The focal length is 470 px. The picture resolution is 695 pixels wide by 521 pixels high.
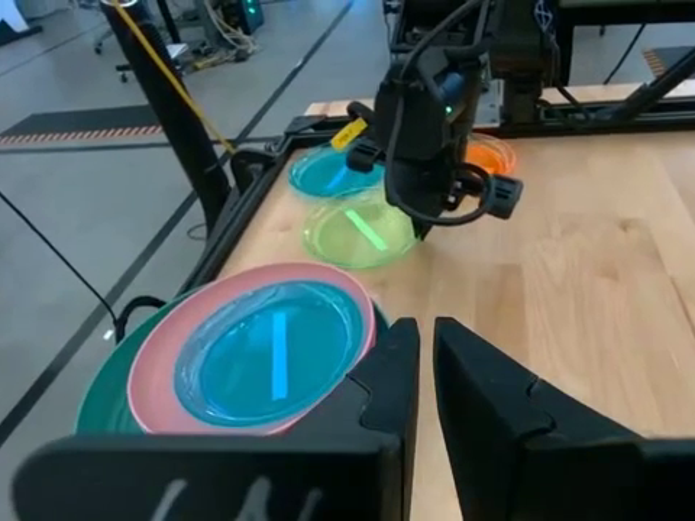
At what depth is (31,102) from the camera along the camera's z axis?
15.058ft

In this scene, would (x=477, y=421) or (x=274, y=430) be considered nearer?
(x=477, y=421)

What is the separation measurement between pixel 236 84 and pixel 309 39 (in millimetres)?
1131

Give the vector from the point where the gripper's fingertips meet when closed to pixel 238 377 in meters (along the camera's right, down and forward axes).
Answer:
(-0.107, 0.075, 0.282)

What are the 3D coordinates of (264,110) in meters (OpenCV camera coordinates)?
(-0.611, -1.113, 3.547)

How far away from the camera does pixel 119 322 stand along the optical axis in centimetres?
161.3

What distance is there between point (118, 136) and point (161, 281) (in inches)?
76.83

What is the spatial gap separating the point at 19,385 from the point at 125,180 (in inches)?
60.00

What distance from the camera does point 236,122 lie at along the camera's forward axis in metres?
3.464

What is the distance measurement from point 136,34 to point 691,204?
1345 millimetres

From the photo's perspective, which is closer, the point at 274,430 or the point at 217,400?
the point at 274,430

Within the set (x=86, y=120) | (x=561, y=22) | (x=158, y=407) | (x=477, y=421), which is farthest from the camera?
(x=86, y=120)

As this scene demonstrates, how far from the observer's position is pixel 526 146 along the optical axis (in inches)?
26.89

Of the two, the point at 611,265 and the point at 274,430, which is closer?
the point at 274,430

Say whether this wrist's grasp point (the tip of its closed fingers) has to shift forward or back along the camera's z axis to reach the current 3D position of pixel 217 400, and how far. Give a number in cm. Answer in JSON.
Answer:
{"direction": "forward", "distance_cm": 26.1}

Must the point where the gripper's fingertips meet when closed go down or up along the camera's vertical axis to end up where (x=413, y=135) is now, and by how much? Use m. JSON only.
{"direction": "up", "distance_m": 0.122}

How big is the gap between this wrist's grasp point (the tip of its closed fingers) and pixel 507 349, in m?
0.340

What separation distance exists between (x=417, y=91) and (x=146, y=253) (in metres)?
2.247

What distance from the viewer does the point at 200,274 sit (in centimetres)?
56.7

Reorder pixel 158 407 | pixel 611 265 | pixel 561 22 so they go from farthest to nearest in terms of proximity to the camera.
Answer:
pixel 561 22 > pixel 611 265 > pixel 158 407

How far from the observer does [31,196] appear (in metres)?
3.070

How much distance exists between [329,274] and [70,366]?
1820mm

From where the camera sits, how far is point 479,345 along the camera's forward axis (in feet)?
0.287

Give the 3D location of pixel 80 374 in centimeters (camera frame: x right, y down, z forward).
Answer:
(-100.2, 42.9, 182.8)

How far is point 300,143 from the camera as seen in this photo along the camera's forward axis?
807 millimetres

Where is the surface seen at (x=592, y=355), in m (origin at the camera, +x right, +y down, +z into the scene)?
(0.216, 0.083, 0.395)

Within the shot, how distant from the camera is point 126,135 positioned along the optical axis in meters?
3.568
